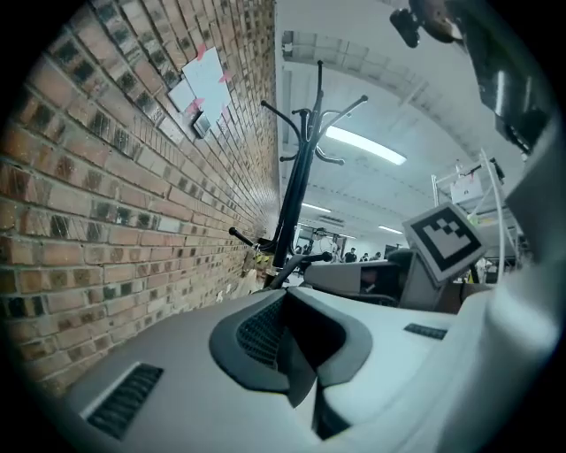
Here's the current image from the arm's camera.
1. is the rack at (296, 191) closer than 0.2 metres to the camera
No
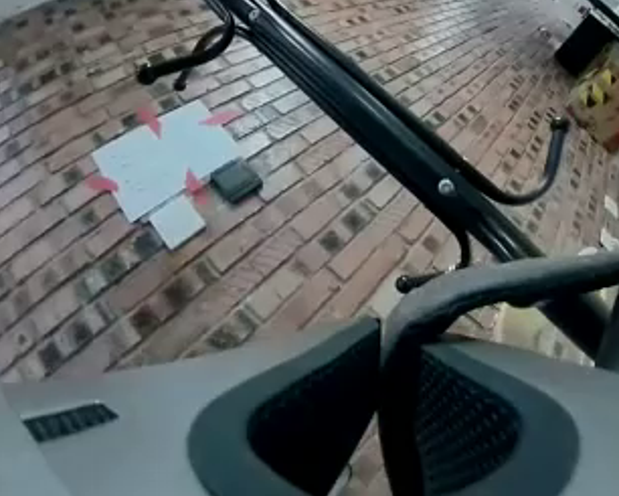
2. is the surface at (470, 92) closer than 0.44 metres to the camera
No
